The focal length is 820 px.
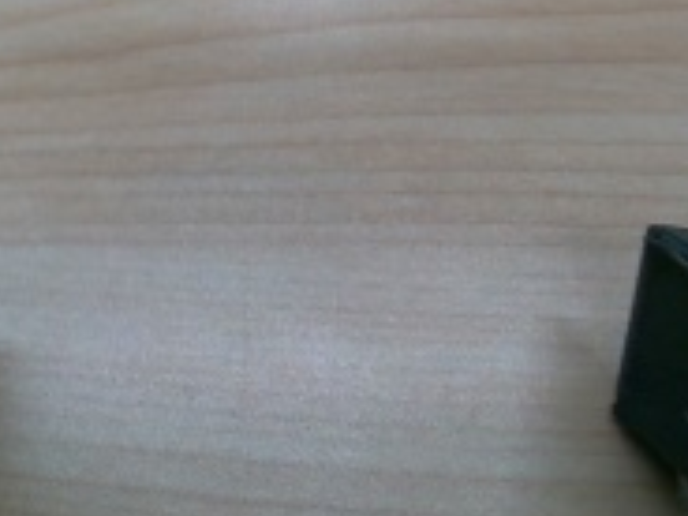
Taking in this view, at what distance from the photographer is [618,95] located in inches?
5.09

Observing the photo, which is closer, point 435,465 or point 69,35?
point 435,465

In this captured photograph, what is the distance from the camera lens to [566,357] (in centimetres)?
11.0

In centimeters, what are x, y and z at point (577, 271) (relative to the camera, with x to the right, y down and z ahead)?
(3.1, 0.2, 11.6)

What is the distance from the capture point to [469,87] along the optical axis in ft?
0.417

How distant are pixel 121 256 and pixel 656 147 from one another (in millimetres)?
79

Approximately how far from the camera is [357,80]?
0.411 ft

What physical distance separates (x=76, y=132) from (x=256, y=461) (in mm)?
54

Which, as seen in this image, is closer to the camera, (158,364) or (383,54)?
(158,364)

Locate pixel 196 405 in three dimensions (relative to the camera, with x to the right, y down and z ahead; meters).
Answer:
(-0.019, 0.018, 0.101)

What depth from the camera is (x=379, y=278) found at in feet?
0.367

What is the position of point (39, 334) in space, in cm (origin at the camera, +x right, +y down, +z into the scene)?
(-4.0, 1.0, 10.2)

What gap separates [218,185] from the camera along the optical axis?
0.115m

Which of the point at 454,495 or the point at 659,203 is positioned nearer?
the point at 454,495

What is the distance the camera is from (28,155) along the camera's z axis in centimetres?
11.3

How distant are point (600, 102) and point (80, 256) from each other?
0.262 feet

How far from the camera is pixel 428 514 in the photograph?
3.91 inches

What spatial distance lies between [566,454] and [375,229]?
1.45 inches

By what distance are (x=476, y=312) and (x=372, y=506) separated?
29 millimetres

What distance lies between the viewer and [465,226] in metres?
0.117

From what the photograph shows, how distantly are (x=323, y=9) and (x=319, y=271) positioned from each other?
4.6 centimetres
